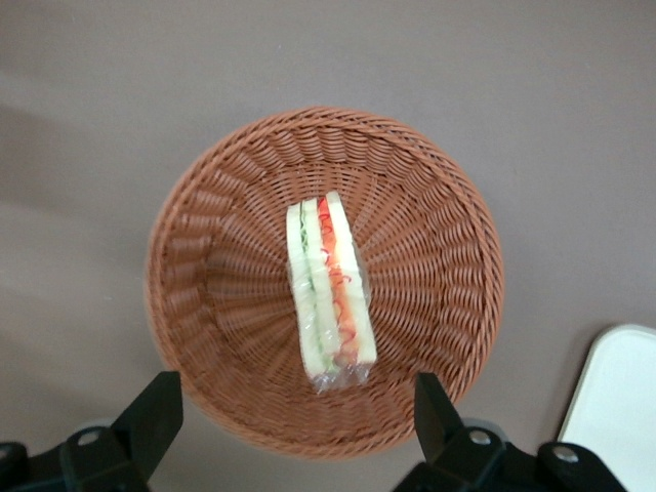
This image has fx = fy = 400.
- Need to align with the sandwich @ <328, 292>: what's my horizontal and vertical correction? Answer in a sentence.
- Move 0.011 meters right and 0.005 meters up to align with the sandwich @ <328, 292>.
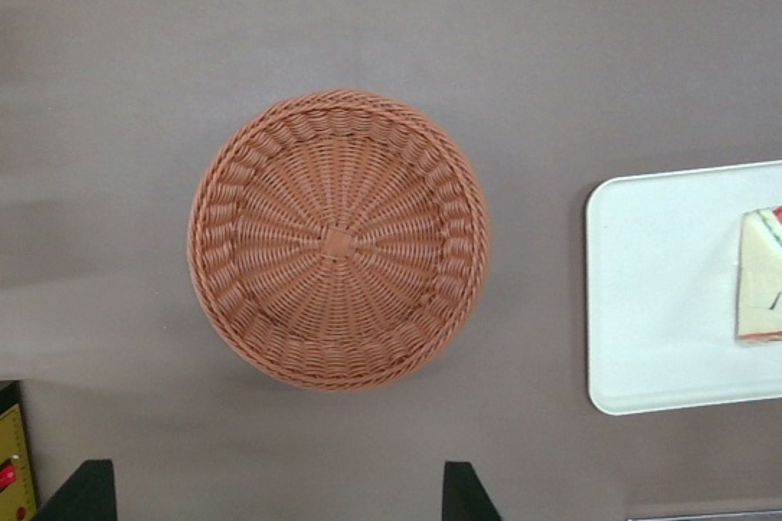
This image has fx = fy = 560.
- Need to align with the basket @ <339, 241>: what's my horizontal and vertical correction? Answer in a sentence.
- Move 0.029 meters right and 0.033 meters up to align with the basket @ <339, 241>.
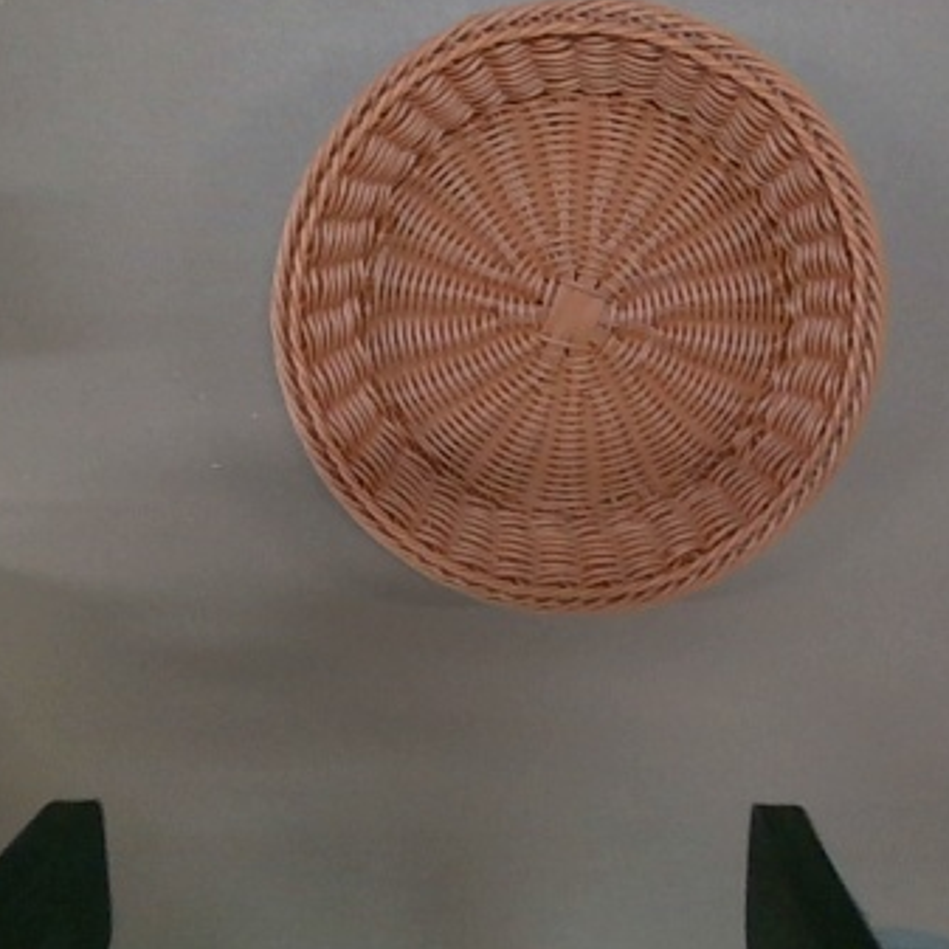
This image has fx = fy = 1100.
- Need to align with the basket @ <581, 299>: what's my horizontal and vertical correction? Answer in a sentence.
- Move 0.048 meters right and 0.072 meters up to align with the basket @ <581, 299>.
